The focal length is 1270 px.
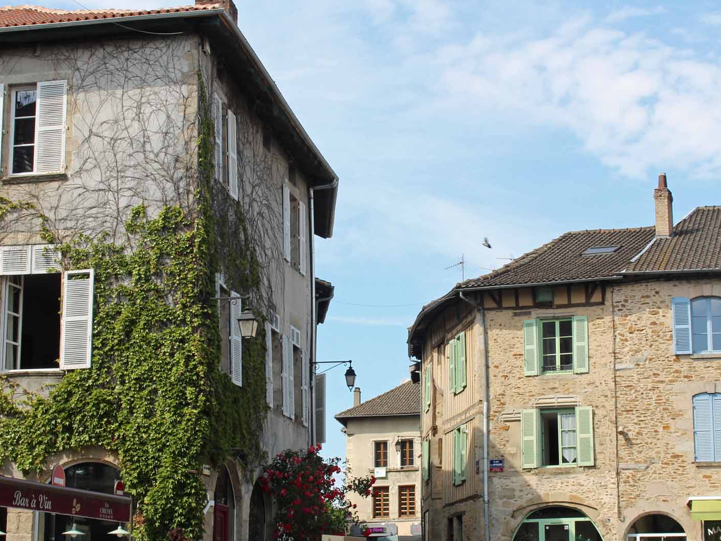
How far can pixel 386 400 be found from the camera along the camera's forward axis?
56.0m

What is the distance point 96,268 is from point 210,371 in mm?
2206

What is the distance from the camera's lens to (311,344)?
25.0 meters

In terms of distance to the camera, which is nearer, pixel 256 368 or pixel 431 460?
pixel 256 368

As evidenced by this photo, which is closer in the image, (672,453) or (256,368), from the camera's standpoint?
(256,368)

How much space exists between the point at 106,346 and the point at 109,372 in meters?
0.36

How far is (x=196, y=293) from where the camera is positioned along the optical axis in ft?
58.1

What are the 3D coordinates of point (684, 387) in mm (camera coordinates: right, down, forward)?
(7915, 2865, 30910)

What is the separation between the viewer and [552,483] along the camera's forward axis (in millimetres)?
31753

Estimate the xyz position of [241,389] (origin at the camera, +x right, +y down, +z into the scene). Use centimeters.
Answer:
(-181, 182, 1940)

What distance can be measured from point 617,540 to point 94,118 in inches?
717

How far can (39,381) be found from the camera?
703 inches

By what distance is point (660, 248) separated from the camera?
33.1 metres

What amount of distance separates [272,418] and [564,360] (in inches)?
500

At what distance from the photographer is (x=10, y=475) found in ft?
58.1

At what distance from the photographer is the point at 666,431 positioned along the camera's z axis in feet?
102

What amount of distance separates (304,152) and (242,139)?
3.12 meters

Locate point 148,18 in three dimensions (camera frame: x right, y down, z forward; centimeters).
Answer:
(-301, -357, 1827)

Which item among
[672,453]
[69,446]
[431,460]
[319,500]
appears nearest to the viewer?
[69,446]

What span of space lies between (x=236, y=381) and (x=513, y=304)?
14.8 m

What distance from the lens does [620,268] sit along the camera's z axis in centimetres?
3189

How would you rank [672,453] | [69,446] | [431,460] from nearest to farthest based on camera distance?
[69,446], [672,453], [431,460]

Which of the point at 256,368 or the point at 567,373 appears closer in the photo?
the point at 256,368
